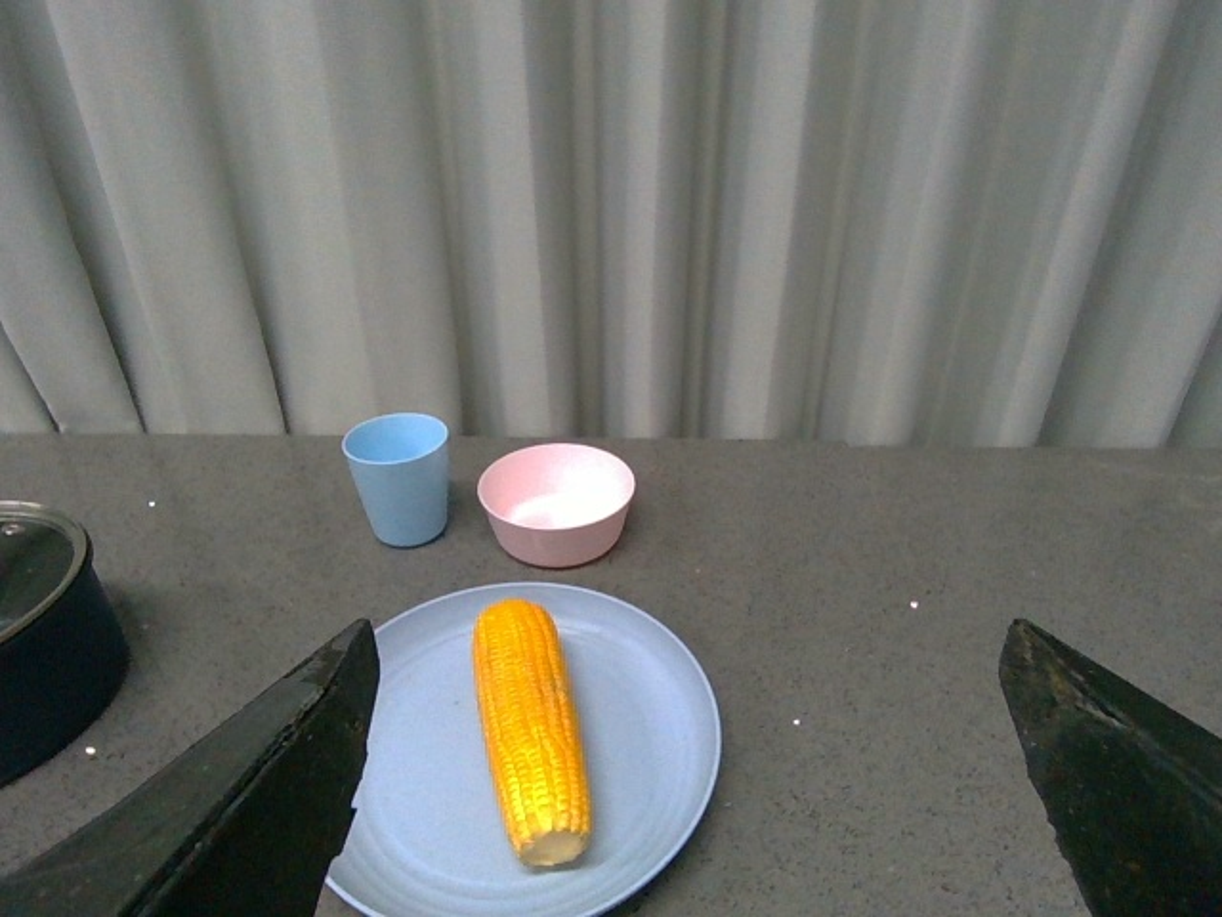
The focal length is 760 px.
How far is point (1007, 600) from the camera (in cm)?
52.8
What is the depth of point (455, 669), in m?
0.461
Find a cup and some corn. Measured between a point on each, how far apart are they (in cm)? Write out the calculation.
Cup: at (398, 480), depth ≈ 54.2 cm
Corn: at (531, 726), depth ≈ 37.7 cm
Difference in the image plane ≈ 16.4 cm
Depth difference = 54.2 - 37.7 = 16.5 cm
Distance = sqrt(difference in the image plane^2 + depth difference^2) = sqrt(16.4^2 + 16.5^2) = 23.3 cm
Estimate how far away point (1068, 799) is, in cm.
8.6
